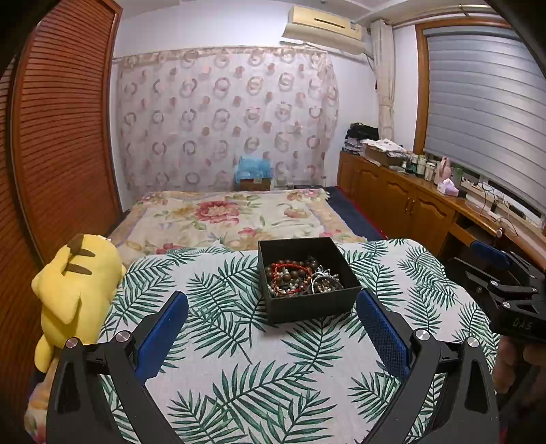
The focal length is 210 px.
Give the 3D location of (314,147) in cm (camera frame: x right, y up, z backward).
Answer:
(44.1, 91.1, -210.2)

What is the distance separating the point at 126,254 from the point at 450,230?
1.759m

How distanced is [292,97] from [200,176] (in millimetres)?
1244

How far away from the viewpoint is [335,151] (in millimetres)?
2206

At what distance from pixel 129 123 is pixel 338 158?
7.616 ft

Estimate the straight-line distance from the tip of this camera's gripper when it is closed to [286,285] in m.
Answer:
0.197

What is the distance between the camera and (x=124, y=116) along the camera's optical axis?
4.827ft

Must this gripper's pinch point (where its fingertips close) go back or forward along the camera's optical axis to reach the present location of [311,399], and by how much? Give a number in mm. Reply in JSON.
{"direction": "forward", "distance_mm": 47}

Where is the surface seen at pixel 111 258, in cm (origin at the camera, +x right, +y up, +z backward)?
(-51.0, -8.3, -51.8)

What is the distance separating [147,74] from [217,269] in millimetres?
2186

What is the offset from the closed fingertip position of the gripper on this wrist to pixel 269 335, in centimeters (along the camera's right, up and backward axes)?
(-0.4, -10.2, -12.6)

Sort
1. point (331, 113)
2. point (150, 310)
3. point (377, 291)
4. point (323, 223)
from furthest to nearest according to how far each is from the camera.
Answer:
point (331, 113)
point (323, 223)
point (377, 291)
point (150, 310)

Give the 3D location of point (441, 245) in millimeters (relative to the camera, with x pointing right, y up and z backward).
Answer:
(1121, -87, -1064)

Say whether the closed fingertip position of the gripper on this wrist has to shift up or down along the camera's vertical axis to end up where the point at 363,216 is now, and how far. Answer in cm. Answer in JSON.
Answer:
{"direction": "up", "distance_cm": 13.6}

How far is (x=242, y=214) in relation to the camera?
1.185m

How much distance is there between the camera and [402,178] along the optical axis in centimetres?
138.5

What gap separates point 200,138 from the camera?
1.833 metres

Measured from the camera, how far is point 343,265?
0.313m

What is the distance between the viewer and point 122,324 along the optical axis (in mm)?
235

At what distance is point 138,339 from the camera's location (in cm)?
6.4

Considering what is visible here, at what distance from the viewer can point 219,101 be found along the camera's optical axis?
170.3 cm

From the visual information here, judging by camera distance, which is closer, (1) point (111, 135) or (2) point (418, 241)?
(2) point (418, 241)

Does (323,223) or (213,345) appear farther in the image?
(323,223)

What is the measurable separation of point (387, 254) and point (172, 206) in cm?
119.3

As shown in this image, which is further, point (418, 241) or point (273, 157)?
point (273, 157)

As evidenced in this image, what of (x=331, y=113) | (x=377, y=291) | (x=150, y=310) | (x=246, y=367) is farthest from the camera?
(x=331, y=113)

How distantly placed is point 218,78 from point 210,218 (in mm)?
1477
